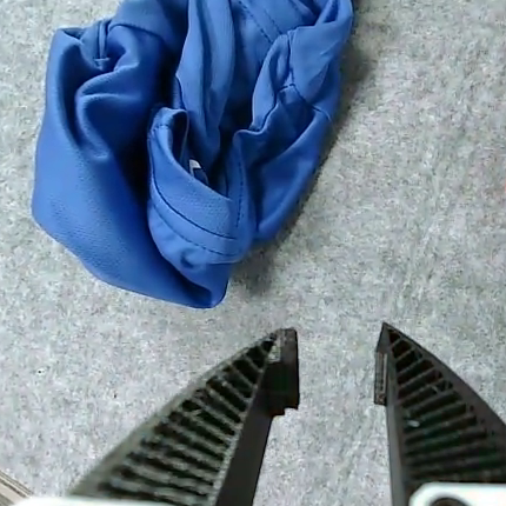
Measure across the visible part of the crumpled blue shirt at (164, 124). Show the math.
True size ~ 12.2 cm
Edges: (44, 102), (321, 153)
Size in the image = sqrt((321 - 44)**2 + (153 - 102)**2) = 282 px
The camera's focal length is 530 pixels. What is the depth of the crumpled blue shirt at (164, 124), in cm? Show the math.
Distance = focal length * true size / size in the image = 530 * 12.2 / 282 = 22.9 cm
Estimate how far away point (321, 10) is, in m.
0.254
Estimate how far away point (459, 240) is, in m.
0.246
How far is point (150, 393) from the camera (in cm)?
30.0
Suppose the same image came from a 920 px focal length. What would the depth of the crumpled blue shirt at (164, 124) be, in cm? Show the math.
Distance = focal length * true size / size in the image = 920 * 12.2 / 282 = 39.8 cm
